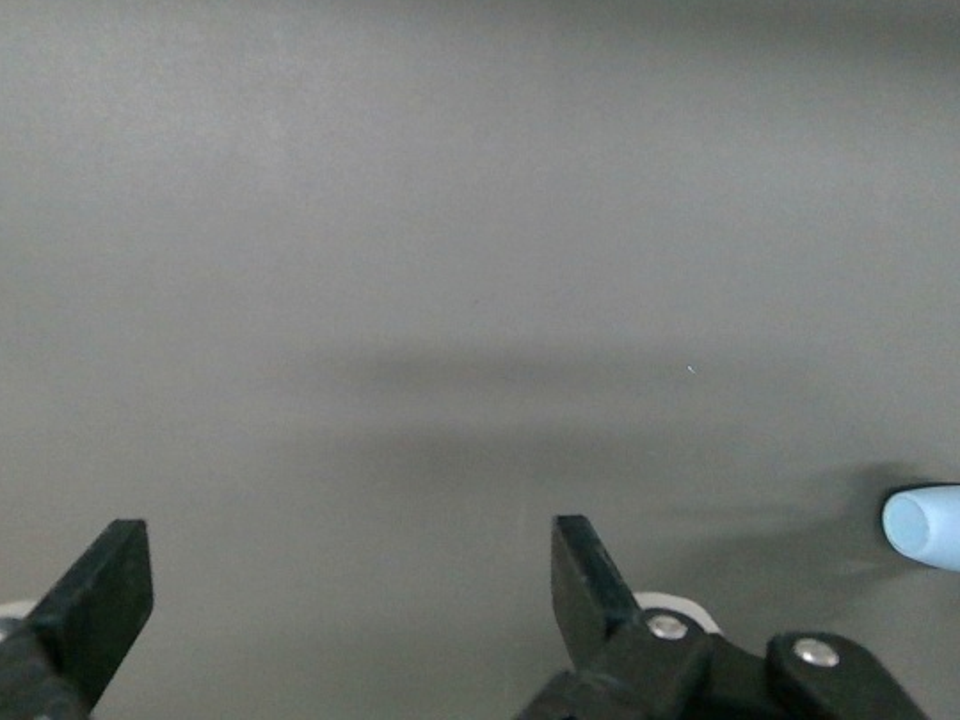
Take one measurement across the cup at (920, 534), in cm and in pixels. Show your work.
Real size: about 6.1 cm
Endpoints: (920, 486), (920, 562)
Apparent size = 562 - 486 = 76 px
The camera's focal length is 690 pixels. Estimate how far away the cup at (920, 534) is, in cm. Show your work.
Depth = focal length * real size / apparent size = 690 * 6.1 / 76 = 55.4 cm
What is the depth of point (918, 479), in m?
0.605
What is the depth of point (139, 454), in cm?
54.9
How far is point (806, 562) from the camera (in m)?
0.608
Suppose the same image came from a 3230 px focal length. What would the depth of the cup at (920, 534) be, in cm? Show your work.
Depth = focal length * real size / apparent size = 3230 * 6.1 / 76 = 259.2 cm
